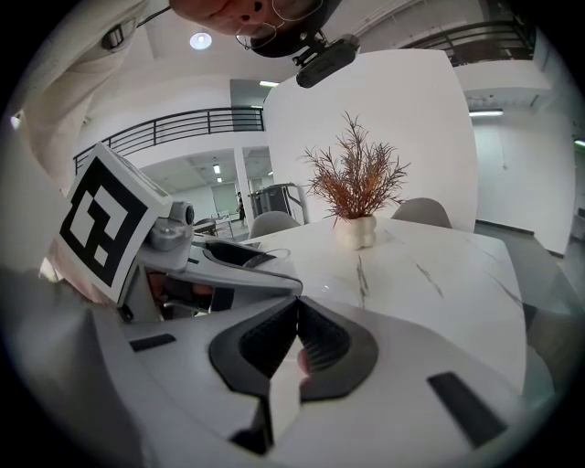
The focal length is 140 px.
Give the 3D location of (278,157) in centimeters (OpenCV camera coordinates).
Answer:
(-44.0, -178.7, 313.5)

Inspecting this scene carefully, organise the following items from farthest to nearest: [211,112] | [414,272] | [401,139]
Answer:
1. [211,112]
2. [401,139]
3. [414,272]

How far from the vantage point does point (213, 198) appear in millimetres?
4693

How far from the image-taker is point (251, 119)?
3.511 meters

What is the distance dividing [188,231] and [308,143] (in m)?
2.444

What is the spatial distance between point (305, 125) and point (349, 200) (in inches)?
92.64

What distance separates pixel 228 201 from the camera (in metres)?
4.870

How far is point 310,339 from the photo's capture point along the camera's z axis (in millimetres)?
82

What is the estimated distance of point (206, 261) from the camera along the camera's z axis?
0.091m

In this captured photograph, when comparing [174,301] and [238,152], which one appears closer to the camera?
[174,301]

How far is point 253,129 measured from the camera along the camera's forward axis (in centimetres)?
365.3

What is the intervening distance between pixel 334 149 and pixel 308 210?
1.293 m

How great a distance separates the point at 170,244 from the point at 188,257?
0.053ft

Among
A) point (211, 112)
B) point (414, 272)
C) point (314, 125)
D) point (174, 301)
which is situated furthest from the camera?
point (211, 112)

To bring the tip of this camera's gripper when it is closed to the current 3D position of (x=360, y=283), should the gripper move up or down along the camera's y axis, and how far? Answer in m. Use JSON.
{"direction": "down", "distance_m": 0.038}

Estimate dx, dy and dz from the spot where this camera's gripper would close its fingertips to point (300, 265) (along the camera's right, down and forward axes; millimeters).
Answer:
(16, 25, 198)

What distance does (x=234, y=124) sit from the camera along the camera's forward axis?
3343 mm

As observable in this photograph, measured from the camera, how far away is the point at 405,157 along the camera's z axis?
92.4 cm

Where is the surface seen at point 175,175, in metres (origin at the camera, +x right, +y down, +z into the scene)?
(-4.257, -1.959, 3.741)

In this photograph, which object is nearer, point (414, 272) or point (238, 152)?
point (414, 272)

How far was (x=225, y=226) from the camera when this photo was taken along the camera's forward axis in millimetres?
3789

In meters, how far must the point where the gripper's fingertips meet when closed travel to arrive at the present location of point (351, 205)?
0.261

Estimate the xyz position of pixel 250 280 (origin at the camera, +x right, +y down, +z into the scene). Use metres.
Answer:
(-0.033, 0.035, 0.093)

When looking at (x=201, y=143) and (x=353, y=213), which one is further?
(x=201, y=143)

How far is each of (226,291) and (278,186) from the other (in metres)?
2.638

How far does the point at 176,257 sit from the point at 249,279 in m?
0.054

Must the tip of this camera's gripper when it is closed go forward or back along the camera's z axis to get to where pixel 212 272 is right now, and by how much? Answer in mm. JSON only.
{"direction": "back", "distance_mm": 24}
